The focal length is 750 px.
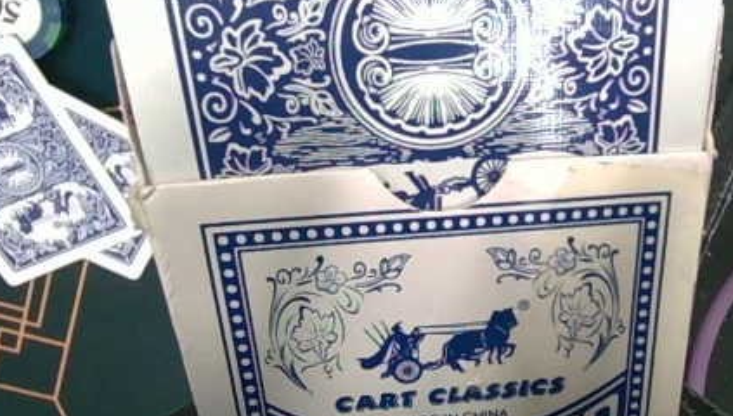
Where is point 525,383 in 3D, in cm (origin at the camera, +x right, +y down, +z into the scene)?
(2.1, 2.3, 9.3)

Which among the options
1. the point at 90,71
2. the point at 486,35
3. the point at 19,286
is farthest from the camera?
the point at 19,286

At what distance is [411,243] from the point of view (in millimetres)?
87

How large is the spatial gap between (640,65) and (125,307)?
30.6cm

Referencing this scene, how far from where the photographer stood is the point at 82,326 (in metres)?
0.350

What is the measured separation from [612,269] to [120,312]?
0.296 m

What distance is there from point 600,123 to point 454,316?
29 mm

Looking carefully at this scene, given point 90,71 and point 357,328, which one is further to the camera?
point 90,71

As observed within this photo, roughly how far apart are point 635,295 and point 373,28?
4.4 cm

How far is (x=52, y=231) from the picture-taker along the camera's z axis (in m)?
0.333

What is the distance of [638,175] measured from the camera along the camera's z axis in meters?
0.082

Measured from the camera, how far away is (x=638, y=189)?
0.272ft

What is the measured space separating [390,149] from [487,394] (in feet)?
0.114

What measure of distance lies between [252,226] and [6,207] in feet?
0.901

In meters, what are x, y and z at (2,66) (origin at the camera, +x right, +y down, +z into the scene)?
(-0.132, -0.052, 0.306)

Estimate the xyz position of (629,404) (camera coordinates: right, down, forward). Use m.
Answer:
(0.035, 0.026, 0.094)

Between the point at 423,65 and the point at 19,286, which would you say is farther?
the point at 19,286

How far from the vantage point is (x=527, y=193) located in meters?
0.084

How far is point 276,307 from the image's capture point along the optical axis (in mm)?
90

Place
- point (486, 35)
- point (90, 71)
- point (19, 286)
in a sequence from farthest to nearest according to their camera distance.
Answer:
1. point (19, 286)
2. point (90, 71)
3. point (486, 35)

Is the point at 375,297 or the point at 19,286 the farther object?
the point at 19,286

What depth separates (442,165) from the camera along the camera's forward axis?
0.083m

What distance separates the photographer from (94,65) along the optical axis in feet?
1.039
